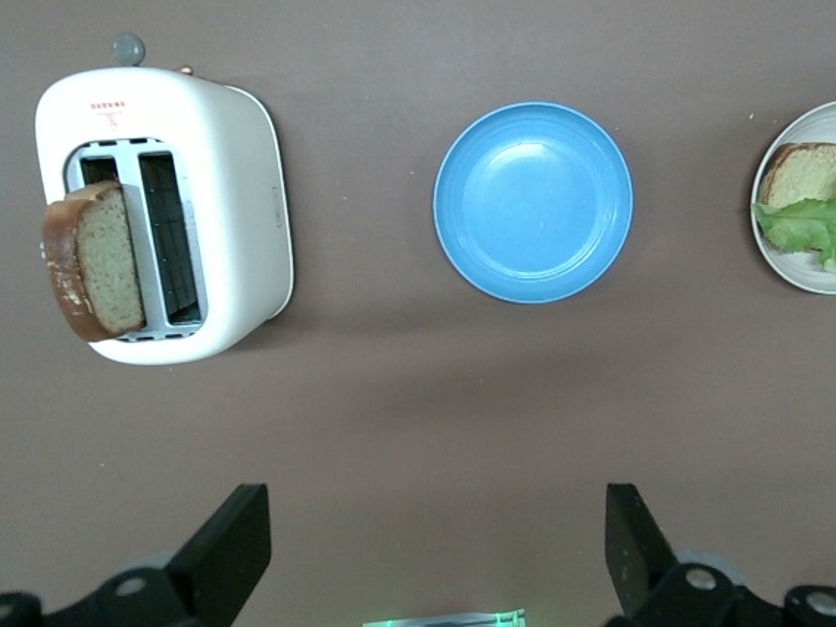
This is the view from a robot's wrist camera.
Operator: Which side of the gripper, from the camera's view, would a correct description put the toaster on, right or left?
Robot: Left
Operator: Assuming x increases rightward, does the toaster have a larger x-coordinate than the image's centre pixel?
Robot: No
